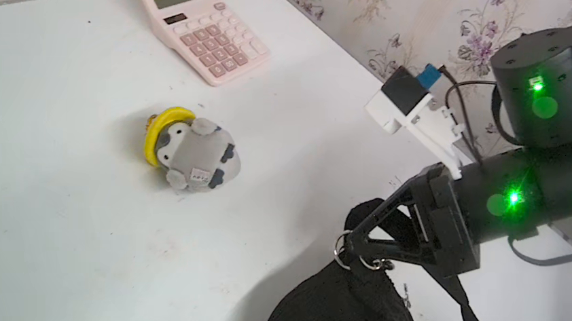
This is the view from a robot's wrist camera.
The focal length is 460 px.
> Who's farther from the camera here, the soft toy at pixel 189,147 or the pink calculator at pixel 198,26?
Seen from the camera, of the soft toy at pixel 189,147 and the pink calculator at pixel 198,26 the further one is the pink calculator.
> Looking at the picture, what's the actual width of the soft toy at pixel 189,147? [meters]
To grasp the soft toy at pixel 189,147, the gripper must open about 0.076 m.
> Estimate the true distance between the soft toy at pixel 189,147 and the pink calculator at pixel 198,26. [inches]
The pink calculator at pixel 198,26 lies at a distance from the soft toy at pixel 189,147 of about 8.9 in.
